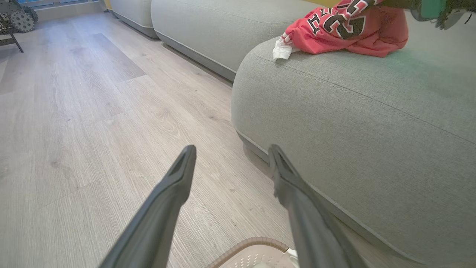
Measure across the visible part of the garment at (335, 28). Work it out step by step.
True size ≈ 21.9 cm
Edges: (285, 30), (407, 27)
Size in pixels = sqrt((407 - 285)^2 + (30 - 27)^2) = 122 px
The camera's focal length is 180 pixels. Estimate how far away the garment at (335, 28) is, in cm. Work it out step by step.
Depth = focal length * true size / size in pixels = 180 * 21.9 / 122 = 32.3 cm
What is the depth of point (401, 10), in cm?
30.1
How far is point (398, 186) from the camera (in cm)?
26.5
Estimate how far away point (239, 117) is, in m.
0.499
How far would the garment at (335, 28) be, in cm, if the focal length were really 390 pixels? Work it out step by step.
Depth = focal length * true size / size in pixels = 390 * 21.9 / 122 = 70.0 cm
